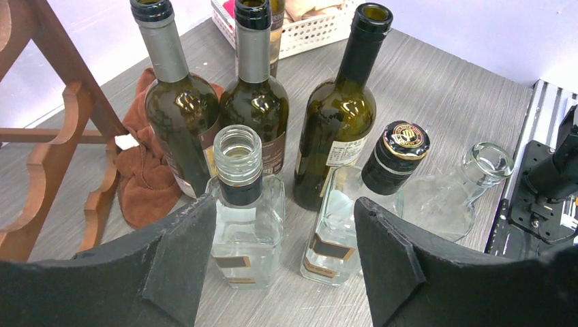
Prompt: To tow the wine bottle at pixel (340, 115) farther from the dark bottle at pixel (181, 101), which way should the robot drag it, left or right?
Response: Right

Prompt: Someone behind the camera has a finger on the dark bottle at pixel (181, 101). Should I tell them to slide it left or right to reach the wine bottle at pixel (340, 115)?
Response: Right

